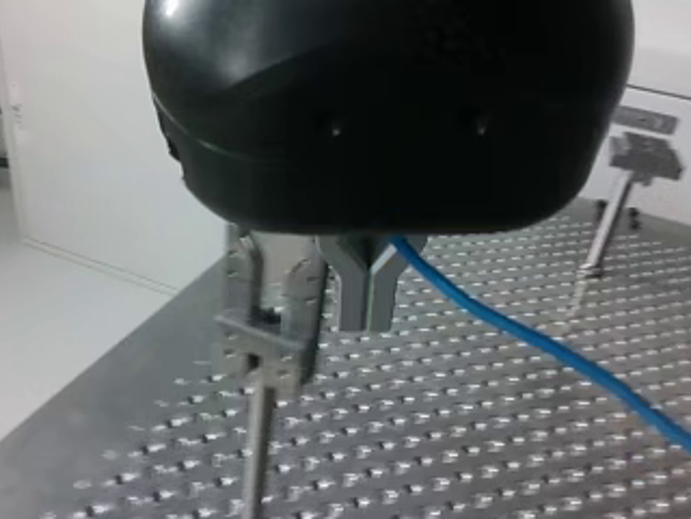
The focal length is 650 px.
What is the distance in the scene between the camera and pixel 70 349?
1395 mm

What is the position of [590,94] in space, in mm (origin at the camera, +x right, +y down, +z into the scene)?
(30, -20, 83)

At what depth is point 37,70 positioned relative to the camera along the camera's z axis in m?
1.43

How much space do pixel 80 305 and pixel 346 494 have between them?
4.484 feet

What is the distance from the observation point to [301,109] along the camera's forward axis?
7.9 centimetres

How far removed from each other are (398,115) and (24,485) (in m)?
0.27

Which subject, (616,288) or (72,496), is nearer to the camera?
(72,496)

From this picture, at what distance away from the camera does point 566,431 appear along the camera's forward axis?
36.6 centimetres

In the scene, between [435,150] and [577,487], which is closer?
[435,150]

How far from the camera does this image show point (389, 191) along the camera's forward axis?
0.09 m

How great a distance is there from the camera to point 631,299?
1.666 feet

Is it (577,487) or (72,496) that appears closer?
(72,496)

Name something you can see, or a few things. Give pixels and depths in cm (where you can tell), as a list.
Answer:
- blue cable [549, 347]
- forked clip [266, 349]: 20.0 cm

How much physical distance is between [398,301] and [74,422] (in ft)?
0.74

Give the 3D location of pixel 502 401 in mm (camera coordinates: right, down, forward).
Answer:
(90, 82, 381)

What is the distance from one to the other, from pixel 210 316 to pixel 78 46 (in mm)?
1161

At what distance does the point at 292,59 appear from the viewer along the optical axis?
0.07 m

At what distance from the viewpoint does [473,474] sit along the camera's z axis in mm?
327
